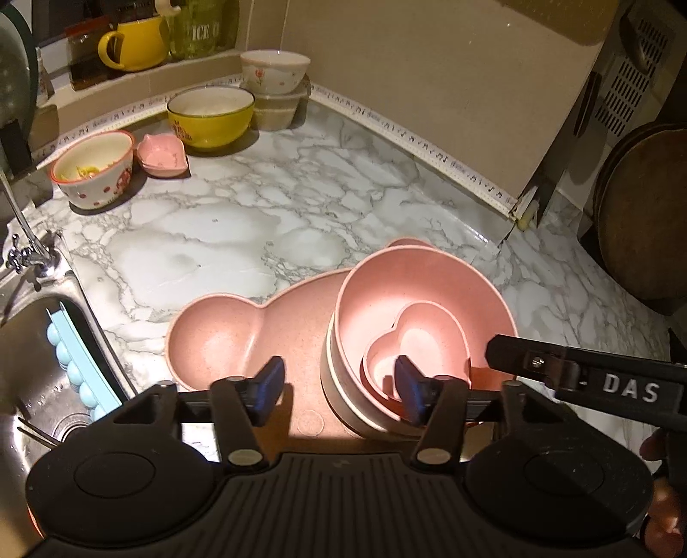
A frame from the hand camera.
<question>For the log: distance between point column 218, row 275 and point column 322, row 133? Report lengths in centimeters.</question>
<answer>34.5 cm.</answer>
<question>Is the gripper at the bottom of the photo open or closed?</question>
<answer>It is open</answer>
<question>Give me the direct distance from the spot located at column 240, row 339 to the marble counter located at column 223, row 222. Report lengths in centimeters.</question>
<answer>17.6 cm.</answer>
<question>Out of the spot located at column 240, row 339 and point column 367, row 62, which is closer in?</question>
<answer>The spot located at column 240, row 339.</answer>
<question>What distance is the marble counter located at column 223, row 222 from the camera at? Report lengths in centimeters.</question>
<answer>34.4 cm.</answer>
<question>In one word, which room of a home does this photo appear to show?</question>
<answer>Kitchen</answer>
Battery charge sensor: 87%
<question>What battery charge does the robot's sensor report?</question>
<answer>The battery charge is 87%.</answer>
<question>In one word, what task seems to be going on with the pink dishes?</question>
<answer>Stacking</answer>
